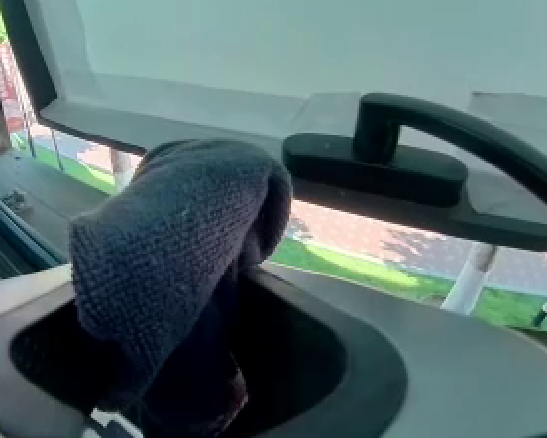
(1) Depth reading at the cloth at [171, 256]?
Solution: about 66 mm
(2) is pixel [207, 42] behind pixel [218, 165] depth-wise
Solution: yes
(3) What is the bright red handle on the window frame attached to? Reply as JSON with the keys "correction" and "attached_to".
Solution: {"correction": "The handle is black, not bright red.", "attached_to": "a black base on the window frame"}
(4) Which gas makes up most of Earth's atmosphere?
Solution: Nitrogen
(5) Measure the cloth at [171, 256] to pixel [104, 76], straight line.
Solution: about 299 mm
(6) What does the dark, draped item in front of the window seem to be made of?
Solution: It seems to be made of a soft, textured woven fabric.
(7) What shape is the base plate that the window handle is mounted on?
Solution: Elongated with rounded ends
